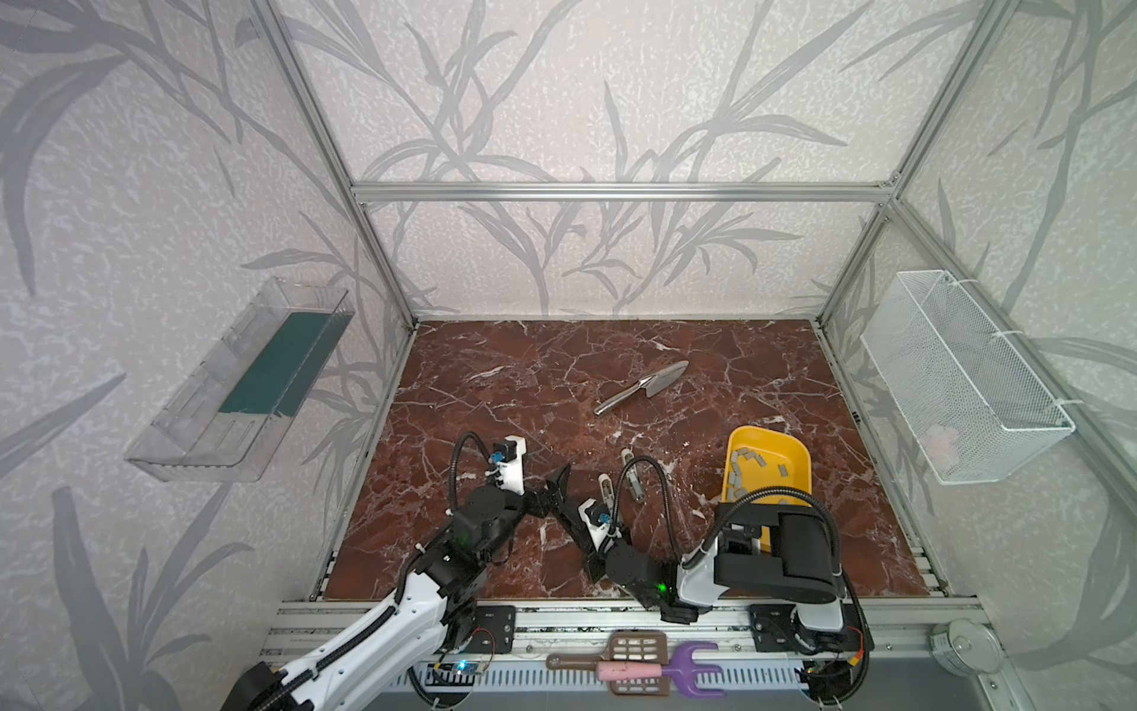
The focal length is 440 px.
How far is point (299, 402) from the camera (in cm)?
66.4
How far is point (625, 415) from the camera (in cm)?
104.1
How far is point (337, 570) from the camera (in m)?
0.824
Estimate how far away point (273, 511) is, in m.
0.769
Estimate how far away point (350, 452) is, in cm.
100.1
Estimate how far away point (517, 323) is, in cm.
122.9
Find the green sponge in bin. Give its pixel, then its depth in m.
(279, 383), 0.626 m
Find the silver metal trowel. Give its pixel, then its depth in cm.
(654, 383), 108.1 cm
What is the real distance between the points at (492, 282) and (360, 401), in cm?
44.1
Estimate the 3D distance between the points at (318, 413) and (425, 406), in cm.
22.7
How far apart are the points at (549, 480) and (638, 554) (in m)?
0.179
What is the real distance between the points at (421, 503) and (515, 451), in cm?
33.7
